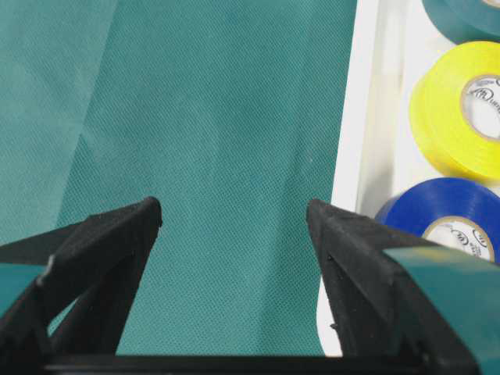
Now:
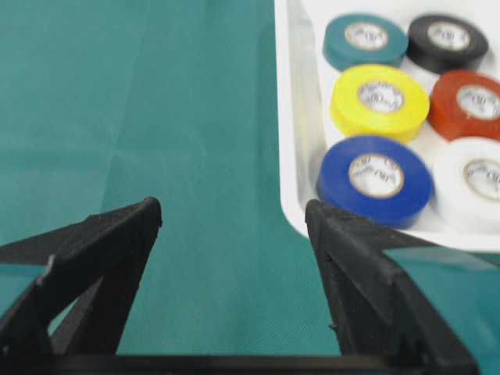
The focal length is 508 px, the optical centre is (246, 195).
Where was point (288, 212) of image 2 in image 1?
[323, 334]
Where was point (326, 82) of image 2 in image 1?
[414, 47]
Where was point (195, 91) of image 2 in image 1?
[216, 32]
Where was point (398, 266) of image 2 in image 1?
on the gripper
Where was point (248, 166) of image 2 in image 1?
[276, 187]
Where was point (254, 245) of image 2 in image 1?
[264, 324]
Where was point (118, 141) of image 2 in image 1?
[90, 111]
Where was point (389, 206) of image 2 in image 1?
hidden
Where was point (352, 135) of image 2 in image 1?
[435, 163]
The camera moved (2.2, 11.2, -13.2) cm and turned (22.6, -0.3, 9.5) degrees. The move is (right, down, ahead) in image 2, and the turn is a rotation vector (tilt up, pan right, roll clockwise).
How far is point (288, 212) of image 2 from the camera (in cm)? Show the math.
Same point in image 1: (323, 334)
Lens distortion: small
With the camera's turn undone = (323, 334) rotated by (-22.6, 0.3, -9.5) degrees = (388, 570)
Disparity in y = 570 - 212 = 358 px
Pixels from centre = 570 - 195 = 375 px
Depth = (focal length · move down - pixels from centre · move ahead) / disparity = (508 · 11.2 - 375 · (-13.2)) / 358 = (5689.6 - (-4950)) / 358 = 10639.6 / 358 = 29.7 cm
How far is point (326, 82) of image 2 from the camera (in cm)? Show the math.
Same point in image 1: (414, 47)
Lens distortion: small
With the camera's turn undone = (414, 47) rotated by (-22.6, 0.3, -9.5) degrees = (400, 226)
Disparity in y = 226 - 82 = 144 px
Pixels from centre = 226 - 195 = 31 px
Depth = (focal length · move down - pixels from centre · move ahead) / disparity = (508 · 11.2 - 31 · (-13.2)) / 144 = (5689.6 - (-409.2)) / 144 = 6098.8 / 144 = 42.4 cm
